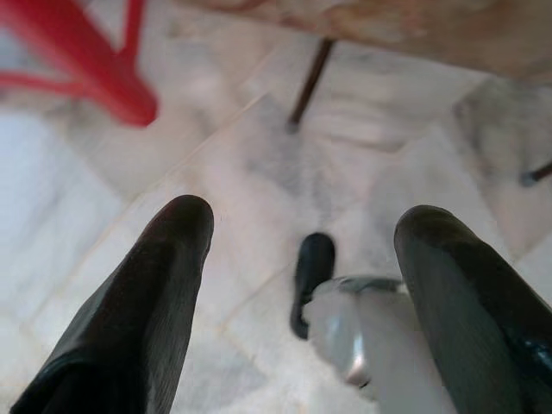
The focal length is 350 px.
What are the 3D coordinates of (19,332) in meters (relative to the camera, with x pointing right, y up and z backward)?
(-0.485, -0.235, -0.641)

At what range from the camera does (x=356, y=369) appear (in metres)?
0.28

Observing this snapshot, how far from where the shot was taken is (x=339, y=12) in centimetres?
37.1

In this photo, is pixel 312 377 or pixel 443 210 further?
pixel 312 377

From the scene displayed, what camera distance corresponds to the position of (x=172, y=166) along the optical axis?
658mm

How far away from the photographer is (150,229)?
82mm

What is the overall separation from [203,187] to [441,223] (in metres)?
0.60

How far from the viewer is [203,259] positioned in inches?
3.83

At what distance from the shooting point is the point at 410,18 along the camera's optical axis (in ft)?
1.18

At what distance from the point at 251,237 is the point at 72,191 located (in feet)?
1.14

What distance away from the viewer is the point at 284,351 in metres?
0.65

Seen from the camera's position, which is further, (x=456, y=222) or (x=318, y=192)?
(x=318, y=192)

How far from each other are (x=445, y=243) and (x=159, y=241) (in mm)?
64

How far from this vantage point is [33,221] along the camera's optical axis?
0.65m

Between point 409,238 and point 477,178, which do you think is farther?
point 477,178

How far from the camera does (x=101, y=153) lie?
0.65m

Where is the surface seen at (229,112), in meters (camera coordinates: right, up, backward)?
(-0.096, 0.179, -0.666)

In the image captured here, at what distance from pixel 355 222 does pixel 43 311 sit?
0.61m

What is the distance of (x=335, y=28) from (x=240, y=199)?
1.161 ft

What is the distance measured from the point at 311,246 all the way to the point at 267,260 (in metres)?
0.09

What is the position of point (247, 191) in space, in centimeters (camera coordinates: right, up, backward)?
(-6.3, 2.9, -66.2)
